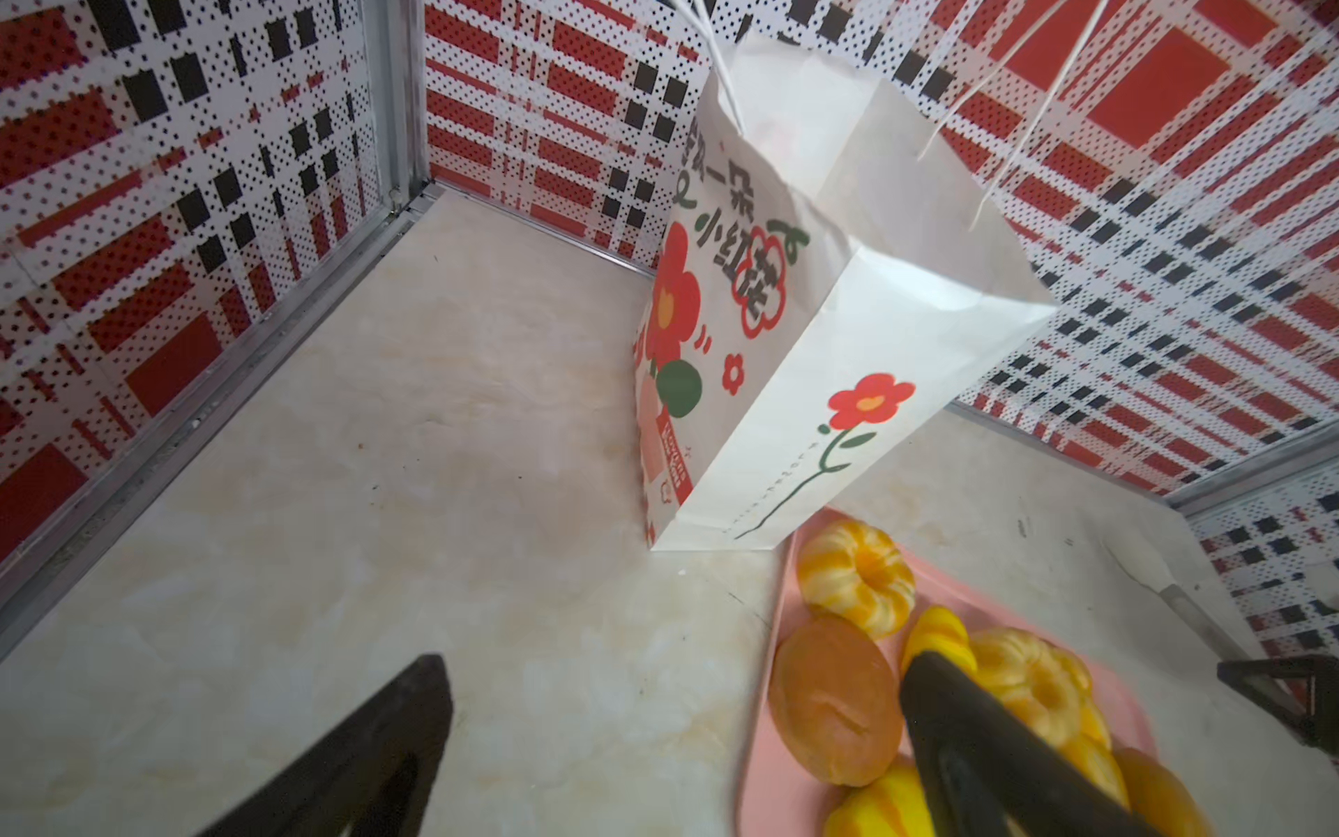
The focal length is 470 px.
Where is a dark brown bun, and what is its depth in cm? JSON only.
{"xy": [834, 703], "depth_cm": 30.1}
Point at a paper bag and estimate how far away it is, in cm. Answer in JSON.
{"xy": [834, 326], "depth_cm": 18.9}
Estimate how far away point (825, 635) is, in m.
0.339
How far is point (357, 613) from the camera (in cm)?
27.4
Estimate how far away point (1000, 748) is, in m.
0.062
